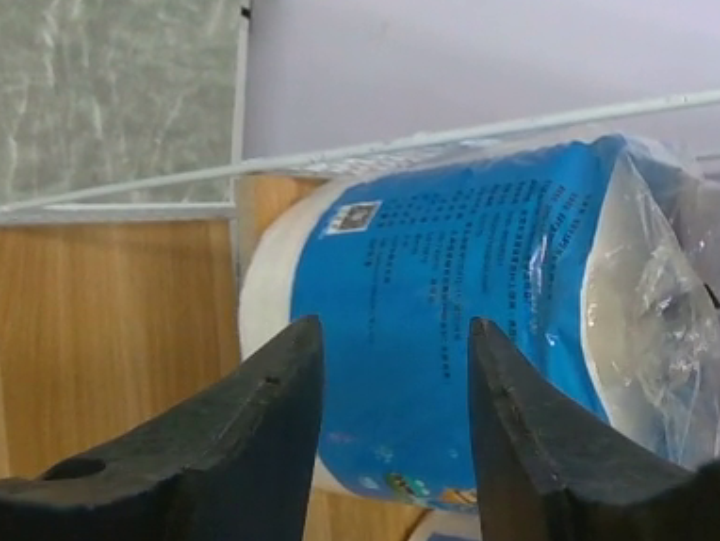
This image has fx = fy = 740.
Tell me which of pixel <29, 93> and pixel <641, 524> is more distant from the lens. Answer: Pixel <29, 93>
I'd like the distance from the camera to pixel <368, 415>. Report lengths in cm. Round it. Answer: 20 cm
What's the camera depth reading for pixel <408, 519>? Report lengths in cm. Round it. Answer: 30 cm
